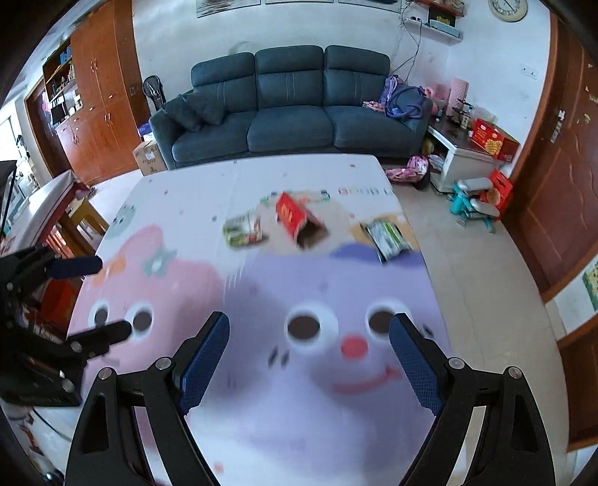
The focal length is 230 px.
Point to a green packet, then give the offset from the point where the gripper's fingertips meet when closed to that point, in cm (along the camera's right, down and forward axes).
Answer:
(389, 237), offset (15.4, -6.2, 28.1)

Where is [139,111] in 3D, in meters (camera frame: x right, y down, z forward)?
(-1.850, -1.541, 1.666)

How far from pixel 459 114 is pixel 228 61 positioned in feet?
7.42

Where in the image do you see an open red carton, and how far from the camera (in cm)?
(297,218), 39.8 cm

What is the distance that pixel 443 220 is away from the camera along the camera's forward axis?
1.49 m

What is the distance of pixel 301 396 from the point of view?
0.893 feet

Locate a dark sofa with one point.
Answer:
(292, 108)

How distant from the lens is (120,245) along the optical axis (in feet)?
1.34

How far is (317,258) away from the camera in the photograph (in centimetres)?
39.7

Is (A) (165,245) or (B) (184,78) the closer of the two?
(A) (165,245)

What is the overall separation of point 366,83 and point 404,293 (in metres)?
2.15

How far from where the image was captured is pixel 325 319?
1.104 ft

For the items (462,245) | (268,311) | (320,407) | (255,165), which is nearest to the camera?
(320,407)

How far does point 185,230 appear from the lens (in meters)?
0.43

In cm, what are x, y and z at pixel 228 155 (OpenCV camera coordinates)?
(-60.6, -74.1, 159.7)

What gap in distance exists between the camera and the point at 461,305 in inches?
43.36

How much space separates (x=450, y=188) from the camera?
1652mm

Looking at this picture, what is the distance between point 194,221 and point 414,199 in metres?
1.61

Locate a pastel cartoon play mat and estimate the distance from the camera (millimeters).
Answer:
[262,411], 257 millimeters

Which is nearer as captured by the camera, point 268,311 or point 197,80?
point 268,311

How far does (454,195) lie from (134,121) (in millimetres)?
3272
